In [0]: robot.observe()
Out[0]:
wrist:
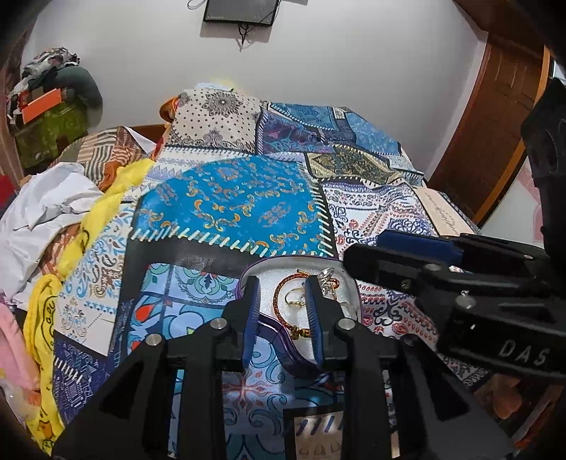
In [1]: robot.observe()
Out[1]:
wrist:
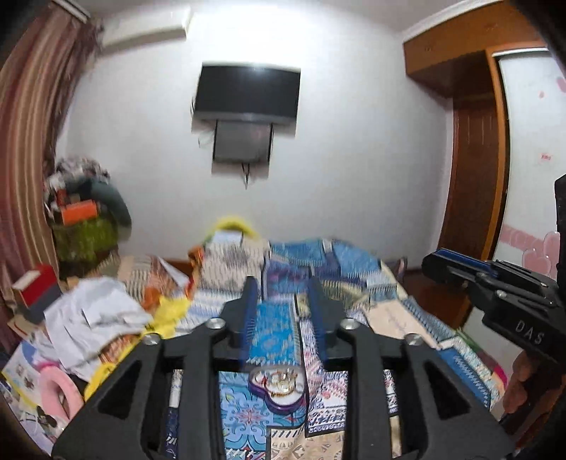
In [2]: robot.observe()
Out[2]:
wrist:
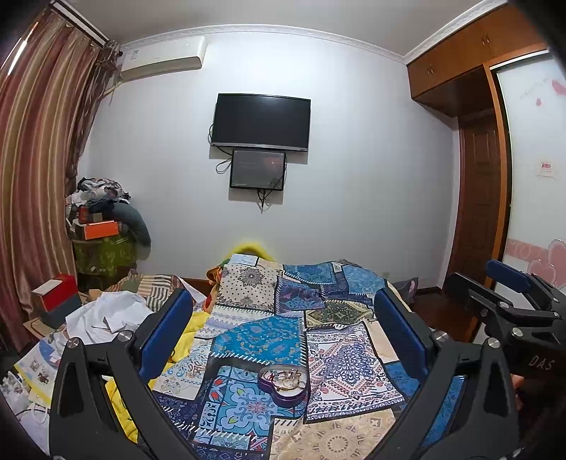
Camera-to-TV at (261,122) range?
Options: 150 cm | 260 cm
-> 150 cm
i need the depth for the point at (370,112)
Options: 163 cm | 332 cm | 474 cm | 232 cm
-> 163 cm
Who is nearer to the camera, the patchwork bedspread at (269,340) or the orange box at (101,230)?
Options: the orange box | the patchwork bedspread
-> the patchwork bedspread
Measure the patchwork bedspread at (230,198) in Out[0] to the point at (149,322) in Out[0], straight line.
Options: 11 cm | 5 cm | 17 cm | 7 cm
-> 17 cm
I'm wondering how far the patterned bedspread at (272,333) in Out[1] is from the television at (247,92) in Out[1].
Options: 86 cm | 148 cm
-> 148 cm
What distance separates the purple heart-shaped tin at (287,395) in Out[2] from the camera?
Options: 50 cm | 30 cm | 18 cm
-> 30 cm
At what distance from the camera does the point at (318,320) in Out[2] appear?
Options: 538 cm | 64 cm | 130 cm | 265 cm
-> 64 cm
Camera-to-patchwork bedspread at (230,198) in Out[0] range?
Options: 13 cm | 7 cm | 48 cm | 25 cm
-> 25 cm
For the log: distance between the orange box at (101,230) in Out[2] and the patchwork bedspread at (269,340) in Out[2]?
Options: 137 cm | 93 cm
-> 137 cm
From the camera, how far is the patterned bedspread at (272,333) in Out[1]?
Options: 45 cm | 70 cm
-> 45 cm
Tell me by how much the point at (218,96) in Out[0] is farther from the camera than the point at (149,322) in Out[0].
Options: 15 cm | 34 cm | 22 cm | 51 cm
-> 34 cm
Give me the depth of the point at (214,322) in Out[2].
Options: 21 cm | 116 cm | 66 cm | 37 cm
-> 66 cm
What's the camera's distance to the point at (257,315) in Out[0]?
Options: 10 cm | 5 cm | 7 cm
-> 10 cm
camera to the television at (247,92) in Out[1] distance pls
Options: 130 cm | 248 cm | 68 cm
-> 130 cm
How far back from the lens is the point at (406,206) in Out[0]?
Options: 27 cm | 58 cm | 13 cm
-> 27 cm
